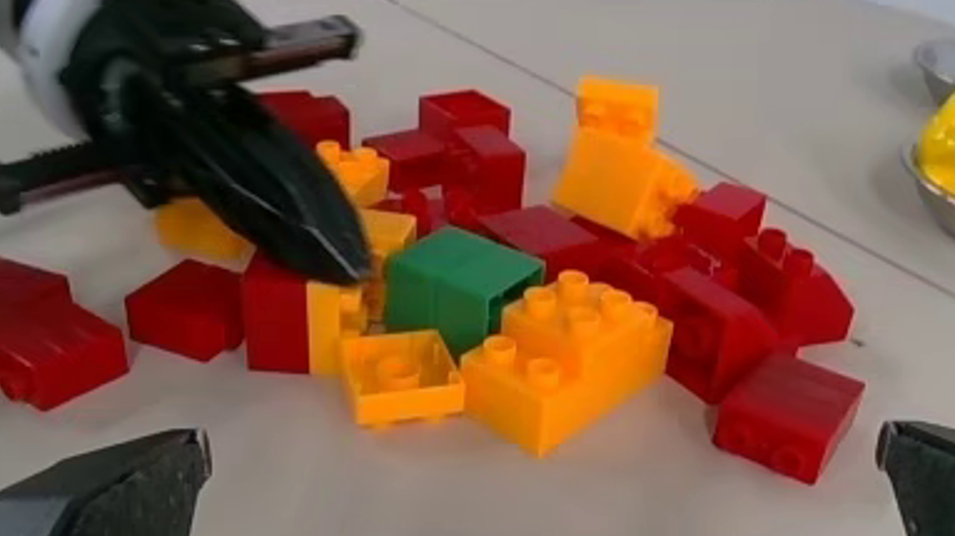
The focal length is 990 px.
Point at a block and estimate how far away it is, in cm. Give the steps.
Location: (786, 415)
Opposite edges: (731, 390), (841, 437)
Span in pixels = √((841 − 731)² + (437 − 390)²) = 120 px
Real span ≈ 3.2 cm
Distance = focal length × real span / span in pixels = 990 × 3.2 / 120 = 26.4 cm
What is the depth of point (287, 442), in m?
0.27
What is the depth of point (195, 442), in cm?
9.4
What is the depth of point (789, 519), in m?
0.26
